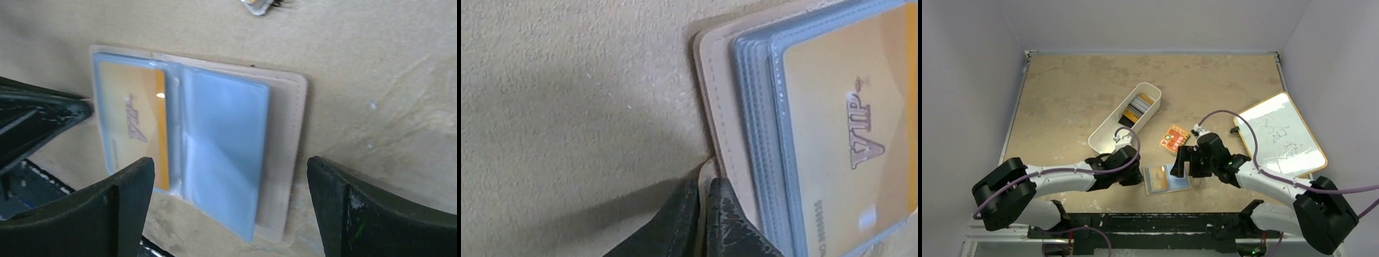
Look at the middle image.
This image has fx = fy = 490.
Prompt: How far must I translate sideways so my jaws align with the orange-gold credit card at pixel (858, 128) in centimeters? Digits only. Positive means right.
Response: 5.0

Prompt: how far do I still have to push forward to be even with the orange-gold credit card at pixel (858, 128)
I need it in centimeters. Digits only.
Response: 2.2

